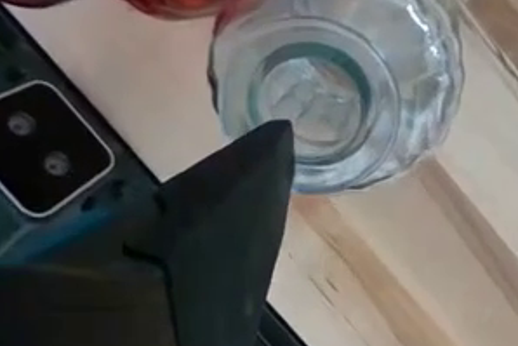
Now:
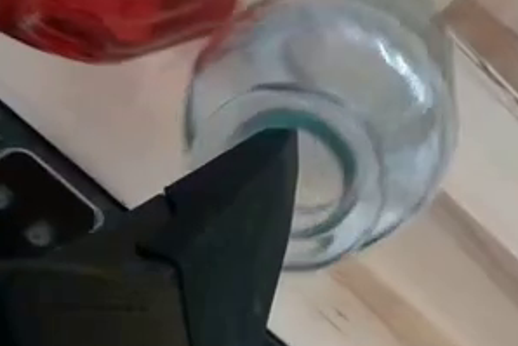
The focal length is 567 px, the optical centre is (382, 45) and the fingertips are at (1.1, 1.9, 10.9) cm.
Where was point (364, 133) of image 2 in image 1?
[384, 72]
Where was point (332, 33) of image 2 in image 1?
out of view
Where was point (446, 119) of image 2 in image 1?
[454, 86]
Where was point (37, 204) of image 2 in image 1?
[56, 137]
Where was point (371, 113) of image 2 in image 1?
[391, 60]
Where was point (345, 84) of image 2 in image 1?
[373, 28]
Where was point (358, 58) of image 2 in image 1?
[389, 8]
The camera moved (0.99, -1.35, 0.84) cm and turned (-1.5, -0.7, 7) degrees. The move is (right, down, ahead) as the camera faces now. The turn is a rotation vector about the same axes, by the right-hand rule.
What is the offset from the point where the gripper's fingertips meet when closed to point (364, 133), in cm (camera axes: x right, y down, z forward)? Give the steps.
In image 1: (384, 72)
Lens distortion: small
Without the rotation = (384, 72) rotated by (1.5, 0.7, -7) degrees = (393, 56)
Parallax in y = 56 - 133 = -77 px
Pixels from centre = 56 - 45 = 11 px
Depth = (focal length × move down - pixels from centre × move ahead) / parallax = (567 × (-1.35) - 11 × 0.84) / (-77) = (-765.45 - 9.24) / (-77) = -774.69 / (-77) = 10.1 cm
Right of the camera = (x - centre x) × depth / focal length = (364 - 382) × 10.1 / 567 = -0.3 cm
Down from the camera = (y - centre y) × depth / focal length = (133 - 45) × 10.1 / 567 = 1.6 cm
From the fingertips = (right, down, depth) - fingertips = (-0.3, 1.6, 10.1) - (1.1, 1.9, 10.9) = (-1.4, -0.3, -0.8) cm
Is that point where the fingertips would close? yes
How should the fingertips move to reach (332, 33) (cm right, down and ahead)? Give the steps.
In image 1: out of view, so can't triangulate
Estimated depth ≈ 11.3 cm
Right of the camera = (x - centre x) × depth / focal length = (332 - 382) × 11.3 / 567 = -1.0 cm
Down from the camera = (y - centre y) × depth / focal length = (33 - 45) × 11.3 / 567 = -0.2 cm
From the fingertips = (right, down, depth) - fingertips = (-1.0, -0.2, 11.3) - (1.1, 1.9, 10.9) = (-2.1, -2.1, 0.4) cm
Is that point where the fingertips would close? no
